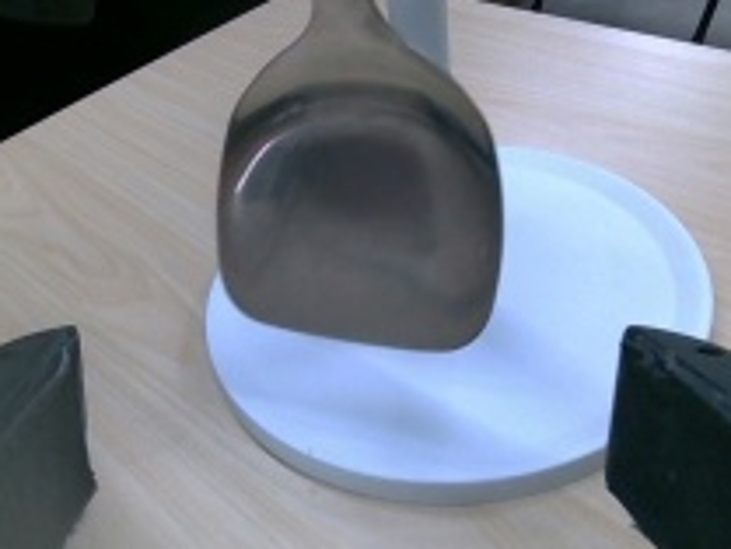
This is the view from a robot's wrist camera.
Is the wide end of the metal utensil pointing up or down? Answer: Pointing down
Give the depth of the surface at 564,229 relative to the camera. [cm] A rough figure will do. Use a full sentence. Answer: The z-distance from the camera to the surface at 564,229 is 35cm.
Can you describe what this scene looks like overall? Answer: A shiny metal spatula head is in front of a round white base on a light wood-grain table. Two dark gripper fingers come in from the left and right sides. The area beyond the table at the upper left is dark.
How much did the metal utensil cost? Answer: The photo can't show what it cost.
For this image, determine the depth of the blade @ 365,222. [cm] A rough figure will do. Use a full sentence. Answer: The depth of the blade @ 365,222 is 23cm.
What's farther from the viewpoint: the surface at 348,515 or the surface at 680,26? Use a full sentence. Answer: In this photo, of the surface at 348,515 and the surface at 680,26, the more distant one is the surface at 680,26.
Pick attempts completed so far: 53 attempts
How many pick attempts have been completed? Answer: 53 attempts
